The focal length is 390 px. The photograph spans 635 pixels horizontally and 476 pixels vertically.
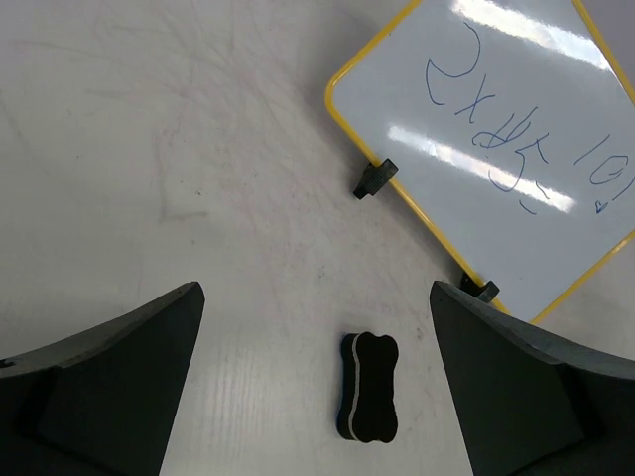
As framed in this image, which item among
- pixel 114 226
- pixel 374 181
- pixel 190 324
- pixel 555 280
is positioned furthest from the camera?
pixel 555 280

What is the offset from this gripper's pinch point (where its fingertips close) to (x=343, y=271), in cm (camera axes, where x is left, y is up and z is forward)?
(-2.0, -0.4, 14.9)

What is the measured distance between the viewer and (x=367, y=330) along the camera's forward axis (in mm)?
298

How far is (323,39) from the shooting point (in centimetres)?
35.4

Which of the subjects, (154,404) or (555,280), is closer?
(154,404)

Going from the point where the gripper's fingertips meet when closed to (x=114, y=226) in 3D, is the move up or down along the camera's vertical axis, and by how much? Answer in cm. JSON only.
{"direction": "up", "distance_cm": 2.7}

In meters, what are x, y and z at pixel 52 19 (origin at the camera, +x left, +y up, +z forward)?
(0.158, 0.132, 0.227)

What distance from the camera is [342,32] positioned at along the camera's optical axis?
0.370 meters

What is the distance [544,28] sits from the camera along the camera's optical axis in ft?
1.031

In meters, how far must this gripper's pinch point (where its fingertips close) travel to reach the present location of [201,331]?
0.110

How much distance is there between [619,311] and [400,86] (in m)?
0.500

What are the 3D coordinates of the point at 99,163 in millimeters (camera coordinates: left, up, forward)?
(126, 46, 221)

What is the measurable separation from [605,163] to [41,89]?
1.409ft

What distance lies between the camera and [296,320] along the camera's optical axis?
0.265 m

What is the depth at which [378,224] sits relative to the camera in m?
0.335

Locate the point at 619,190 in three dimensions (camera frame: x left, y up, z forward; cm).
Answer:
(-27.2, 4.8, 34.9)

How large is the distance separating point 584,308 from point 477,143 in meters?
0.325

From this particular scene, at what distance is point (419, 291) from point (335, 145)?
146mm

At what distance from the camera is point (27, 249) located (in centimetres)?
19.2

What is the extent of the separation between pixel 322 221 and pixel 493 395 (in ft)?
0.706

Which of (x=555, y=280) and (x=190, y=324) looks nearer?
(x=190, y=324)

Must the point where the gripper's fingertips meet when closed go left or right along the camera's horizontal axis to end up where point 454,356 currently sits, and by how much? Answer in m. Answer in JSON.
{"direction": "right", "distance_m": 0.044}

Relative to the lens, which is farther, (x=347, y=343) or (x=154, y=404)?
(x=347, y=343)

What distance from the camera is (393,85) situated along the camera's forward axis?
1.005ft

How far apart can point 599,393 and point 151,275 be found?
0.214 meters

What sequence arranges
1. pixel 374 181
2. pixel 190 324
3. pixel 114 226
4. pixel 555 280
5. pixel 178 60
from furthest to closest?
pixel 555 280 > pixel 374 181 > pixel 178 60 > pixel 114 226 > pixel 190 324

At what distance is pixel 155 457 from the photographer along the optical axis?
0.108 metres
